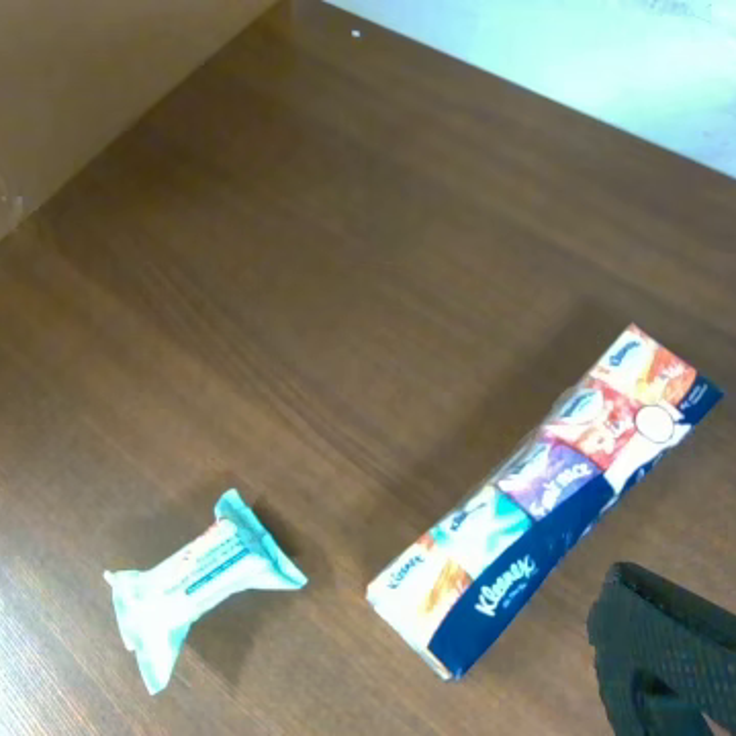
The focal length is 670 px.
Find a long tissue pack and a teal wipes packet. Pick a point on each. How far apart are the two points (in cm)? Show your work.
Long tissue pack: at (458, 583), depth ≈ 40.3 cm
Teal wipes packet: at (232, 561), depth ≈ 43.7 cm
Offset across the image ≈ 14.0 cm
Depth offset = 43.7 − 40.3 = 3.4 cm
Total distance = √(offset across the image² + depth offset²) = √(14.0² + 3.4²) = 14.4 cm
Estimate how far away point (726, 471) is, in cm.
47.0
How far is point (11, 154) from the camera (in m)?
0.605
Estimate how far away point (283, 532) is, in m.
0.489
